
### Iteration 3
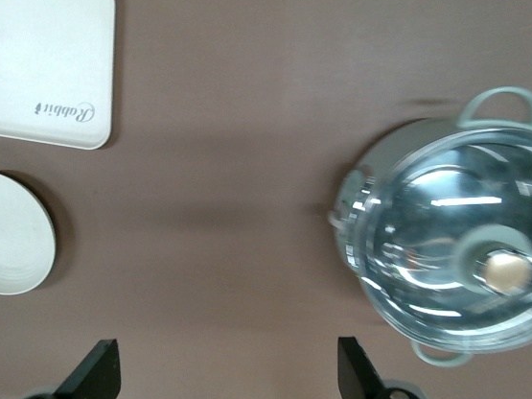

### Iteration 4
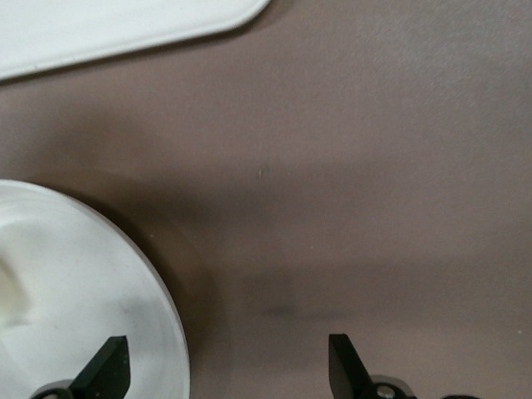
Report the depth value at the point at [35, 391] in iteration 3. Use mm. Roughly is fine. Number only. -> 640
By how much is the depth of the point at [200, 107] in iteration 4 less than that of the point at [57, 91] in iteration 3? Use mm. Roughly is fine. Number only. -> 315
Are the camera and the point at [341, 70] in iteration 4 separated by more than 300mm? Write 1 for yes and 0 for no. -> 0
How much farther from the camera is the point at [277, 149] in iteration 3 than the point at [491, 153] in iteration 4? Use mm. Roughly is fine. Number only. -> 334
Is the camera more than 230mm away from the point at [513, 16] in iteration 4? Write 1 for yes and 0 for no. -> 0
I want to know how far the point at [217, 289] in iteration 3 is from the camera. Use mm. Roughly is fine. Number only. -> 558
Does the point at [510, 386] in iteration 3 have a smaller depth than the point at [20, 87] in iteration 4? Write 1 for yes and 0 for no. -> 0
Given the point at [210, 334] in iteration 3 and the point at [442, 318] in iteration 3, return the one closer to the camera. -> point at [442, 318] in iteration 3
